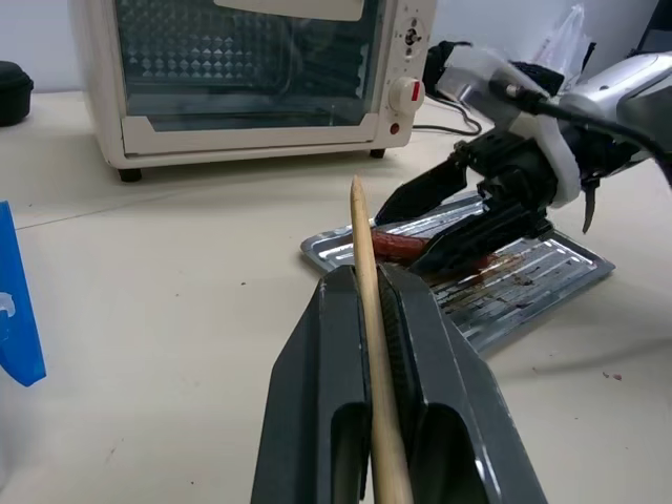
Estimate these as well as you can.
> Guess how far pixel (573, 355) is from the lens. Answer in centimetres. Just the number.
25.0
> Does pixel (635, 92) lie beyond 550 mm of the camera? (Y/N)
N
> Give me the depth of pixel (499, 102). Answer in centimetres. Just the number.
24.5
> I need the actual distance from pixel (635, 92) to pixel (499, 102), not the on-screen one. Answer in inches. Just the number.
3.2
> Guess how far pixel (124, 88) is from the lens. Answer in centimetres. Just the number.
33.3
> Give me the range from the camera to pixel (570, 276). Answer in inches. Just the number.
12.3
